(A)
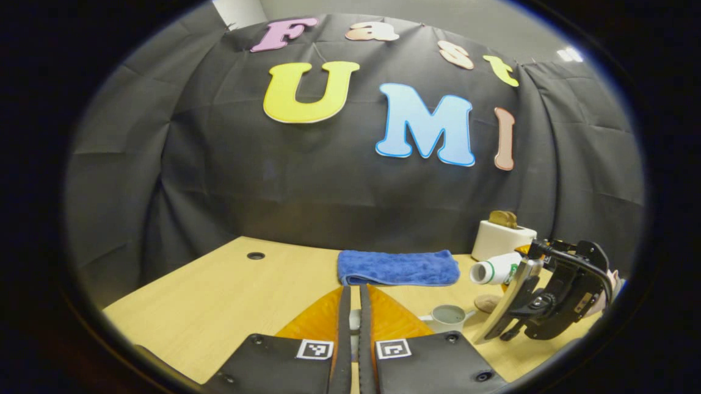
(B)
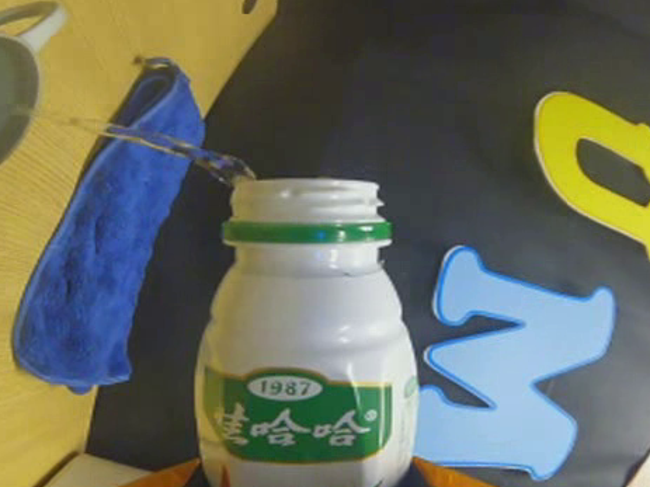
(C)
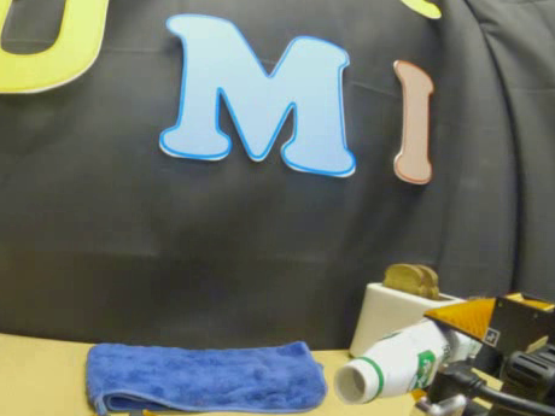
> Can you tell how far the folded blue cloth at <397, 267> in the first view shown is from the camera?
Relative to the camera, the folded blue cloth at <397, 267> in the first view shown sits at a depth of 52.3 cm.
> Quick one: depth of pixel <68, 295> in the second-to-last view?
Pixel <68, 295> in the second-to-last view sits 30.3 cm from the camera.
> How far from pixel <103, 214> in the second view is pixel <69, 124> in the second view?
The 3D distance between pixel <69, 124> in the second view and pixel <103, 214> in the second view comes to 10.6 cm.
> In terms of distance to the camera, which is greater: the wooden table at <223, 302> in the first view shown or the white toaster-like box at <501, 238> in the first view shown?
Measured from the camera, the farther of the wooden table at <223, 302> in the first view shown and the white toaster-like box at <501, 238> in the first view shown is the white toaster-like box.
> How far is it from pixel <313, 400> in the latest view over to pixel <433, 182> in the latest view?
The distance from pixel <313, 400> in the latest view to pixel <433, 182> in the latest view is 65.6 cm.
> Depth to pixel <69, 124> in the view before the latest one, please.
The image puts pixel <69, 124> in the view before the latest one at a depth of 26.0 cm.
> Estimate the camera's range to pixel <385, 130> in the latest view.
The z-distance from the camera to pixel <385, 130> in the latest view is 86.1 cm.
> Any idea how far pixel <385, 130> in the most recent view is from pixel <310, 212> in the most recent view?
The segment joining pixel <385, 130> in the most recent view and pixel <310, 212> in the most recent view has a length of 29.8 cm.
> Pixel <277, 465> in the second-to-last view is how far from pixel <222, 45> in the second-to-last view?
Going straight from pixel <222, 45> in the second-to-last view to pixel <277, 465> in the second-to-last view covers 56.3 cm.
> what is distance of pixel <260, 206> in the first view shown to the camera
Pixel <260, 206> in the first view shown is at a depth of 68.0 cm.
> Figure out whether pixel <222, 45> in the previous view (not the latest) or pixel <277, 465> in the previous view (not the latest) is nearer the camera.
Between pixel <277, 465> in the previous view (not the latest) and pixel <222, 45> in the previous view (not the latest), the one closer to the camera is pixel <277, 465> in the previous view (not the latest).
